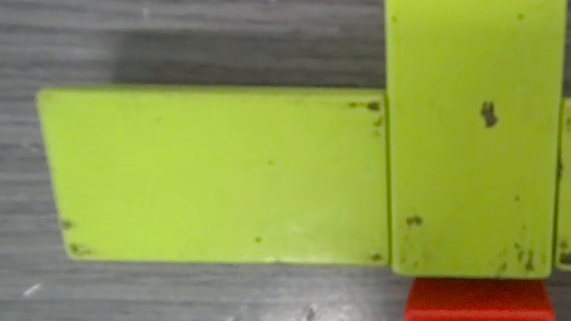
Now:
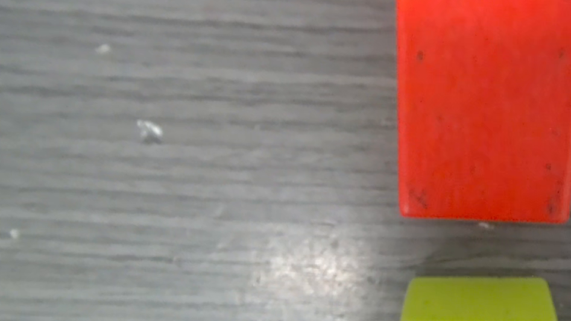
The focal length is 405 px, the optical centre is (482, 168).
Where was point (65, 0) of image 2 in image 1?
out of view
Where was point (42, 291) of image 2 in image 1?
out of view
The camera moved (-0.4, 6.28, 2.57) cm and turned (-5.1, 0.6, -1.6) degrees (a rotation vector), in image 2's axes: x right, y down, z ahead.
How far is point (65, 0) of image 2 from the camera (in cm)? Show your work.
In image 1: out of view, so can't triangulate
Depth ≈ 7.2 cm
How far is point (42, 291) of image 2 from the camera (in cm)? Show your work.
In image 1: out of view, so can't triangulate
Depth ≈ 9.0 cm
